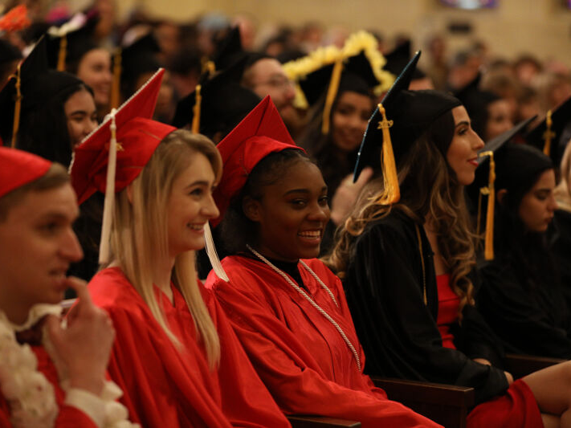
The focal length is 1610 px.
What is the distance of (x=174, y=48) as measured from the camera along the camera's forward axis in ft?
55.3

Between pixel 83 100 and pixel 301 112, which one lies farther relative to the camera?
pixel 301 112

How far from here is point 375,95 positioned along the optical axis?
11213 mm

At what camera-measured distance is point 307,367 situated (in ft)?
18.3

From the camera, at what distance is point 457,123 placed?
23.3 ft

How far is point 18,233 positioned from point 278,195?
6.96ft

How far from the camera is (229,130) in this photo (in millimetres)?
8833

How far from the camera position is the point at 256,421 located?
16.5 feet

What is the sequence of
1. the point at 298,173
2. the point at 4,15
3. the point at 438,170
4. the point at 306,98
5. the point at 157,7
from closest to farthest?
the point at 298,173 → the point at 438,170 → the point at 4,15 → the point at 306,98 → the point at 157,7

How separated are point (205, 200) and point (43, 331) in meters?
0.96

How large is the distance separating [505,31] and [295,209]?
72.4 feet

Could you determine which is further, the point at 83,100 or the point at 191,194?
the point at 83,100

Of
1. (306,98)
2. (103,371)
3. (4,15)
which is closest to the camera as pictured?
(103,371)

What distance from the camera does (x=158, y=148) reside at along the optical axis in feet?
15.9

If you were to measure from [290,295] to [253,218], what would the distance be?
32 centimetres

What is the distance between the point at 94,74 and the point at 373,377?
4.35 metres

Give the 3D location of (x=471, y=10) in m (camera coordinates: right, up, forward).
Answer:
(3.17, 3.47, 27.39)

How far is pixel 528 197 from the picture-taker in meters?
8.29

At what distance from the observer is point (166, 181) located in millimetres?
4797

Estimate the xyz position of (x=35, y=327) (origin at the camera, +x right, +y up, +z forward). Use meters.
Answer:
(-0.63, -0.29, 4.09)

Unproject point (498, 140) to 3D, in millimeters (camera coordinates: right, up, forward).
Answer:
(1129, 392, 8549)

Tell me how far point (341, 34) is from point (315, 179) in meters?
14.8

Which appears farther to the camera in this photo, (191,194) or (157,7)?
(157,7)
